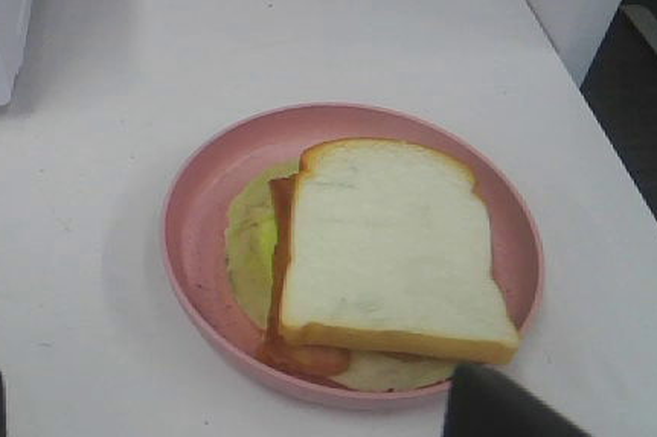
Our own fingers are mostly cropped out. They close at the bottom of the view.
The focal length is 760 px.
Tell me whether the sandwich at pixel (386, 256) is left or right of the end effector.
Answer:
Right
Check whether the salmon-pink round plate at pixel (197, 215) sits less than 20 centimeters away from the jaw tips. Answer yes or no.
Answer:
No
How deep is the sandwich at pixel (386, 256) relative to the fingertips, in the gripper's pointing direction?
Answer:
Roughly 24.6 centimeters
